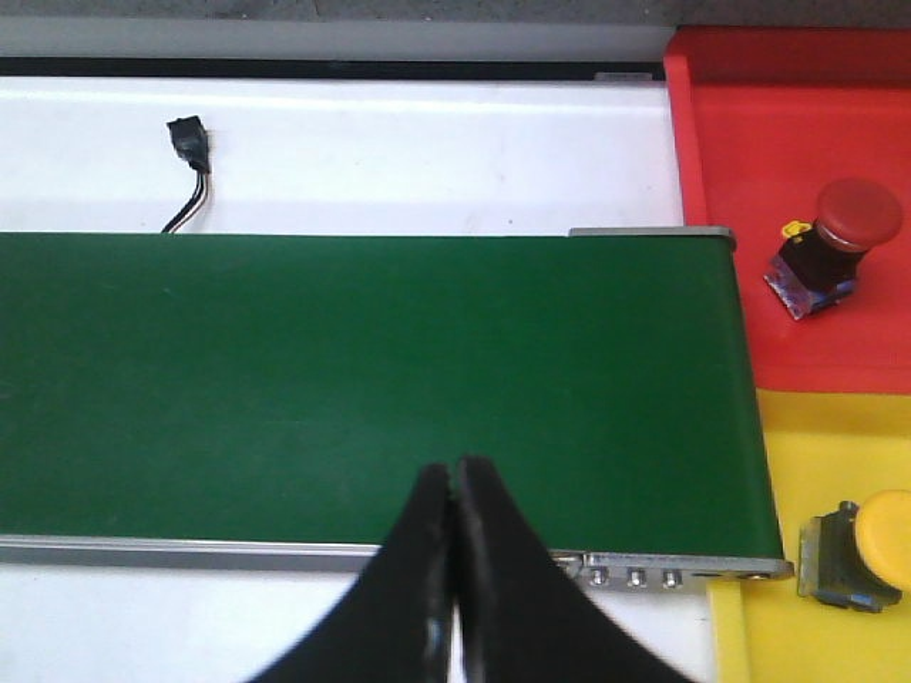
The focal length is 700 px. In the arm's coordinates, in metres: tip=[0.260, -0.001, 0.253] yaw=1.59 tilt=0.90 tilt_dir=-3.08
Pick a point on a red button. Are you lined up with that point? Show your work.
Red button: pixel (856, 207)
Where the gripper would land if it went straight down: (496, 643)
Error right in the picture ≈ 0.178 m
Error up in the picture ≈ 0.183 m
Picture right, in the arm's axes = (cos(yaw), sin(yaw)) = (cos(1.59), sin(1.59)) = (-0.019, 1.000)
Picture up, in the arm's axes = (-sin(yaw), cos(yaw)) = (-1.000, -0.019)
Move = error right * picture right + error up * picture up = 0.178 * (-0.019, 1.000) + 0.183 * (-1.000, -0.019) = (-0.186, 0.175) m
Target = tip + move = (0.260, -0.001) + (-0.186, 0.175) = (0.074, 0.174) m
Length of the move = sqrt((-0.186)^2 + 0.175^2) = 0.255 m
Lined up (within 0.02 m)? 0.255 >= 0.02, so no
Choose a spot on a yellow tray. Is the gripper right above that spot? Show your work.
Yellow tray: pixel (840, 447)
Where the gripper would land if it went straight down: (496, 643)
Error right in the picture ≈ 0.175 m
Error up in the picture ≈ 0.094 m
Picture right, in the arm's axes = (cos(yaw), sin(yaw)) = (cos(1.59), sin(1.59)) = (-0.019, 1.000)
Picture up, in the arm's axes = (-sin(yaw), cos(yaw)) = (-1.000, -0.019)
Move = error right * picture right + error up * picture up = 0.175 * (-0.019, 1.000) + 0.094 * (-1.000, -0.019) = (-0.097, 0.173) m
Target = tip + move = (0.260, -0.001) + (-0.097, 0.173) = (0.163, 0.172) m
Length of the move = sqrt((-0.097)^2 + 0.173^2) = 0.198 m
Lined up (within 0.02 m)? 0.198 >= 0.02, so no
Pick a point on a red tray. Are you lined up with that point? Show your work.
Red tray: pixel (783, 110)
Where the gripper would land if it went straight down: (496, 643)
Error right in the picture ≈ 0.199 m
Error up in the picture ≈ 0.318 m
Picture right, in the arm's axes = (cos(yaw), sin(yaw)) = (cos(1.59), sin(1.59)) = (-0.019, 1.000)
Picture up, in the arm's axes = (-sin(yaw), cos(yaw)) = (-1.000, -0.019)
Move = error right * picture right + error up * picture up = 0.199 * (-0.019, 1.000) + 0.318 * (-1.000, -0.019) = (-0.322, 0.193) m
Target = tip + move = (0.260, -0.001) + (-0.322, 0.193) = (-0.062, 0.192) m
Length of the move = sqrt((-0.322)^2 + 0.193^2) = 0.375 m
Lined up (within 0.02 m)? 0.375 >= 0.02, so no
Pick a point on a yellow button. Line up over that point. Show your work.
Yellow button: pixel (884, 518)
Where the gripper would land if it went straight down: (496, 643)
Error right in the picture ≈ 0.149 m
Error up in the picture ≈ 0.040 m
Picture right, in the arm's axes = (cos(yaw), sin(yaw)) = (cos(1.59), sin(1.59)) = (-0.019, 1.000)
Picture up, in the arm's axes = (-sin(yaw), cos(yaw)) = (-1.000, -0.019)
Move = error right * picture right + error up * picture up = 0.149 * (-0.019, 1.000) + 0.040 * (-1.000, -0.019) = (-0.043, 0.148) m
Target = tip + move = (0.260, -0.001) + (-0.043, 0.148) = (0.217, 0.147) m
Length of the move = sqrt((-0.043)^2 + 0.148^2) = 0.154 m
Lined up to begin with (within 0.02 m)? 0.154 >= 0.02, so no
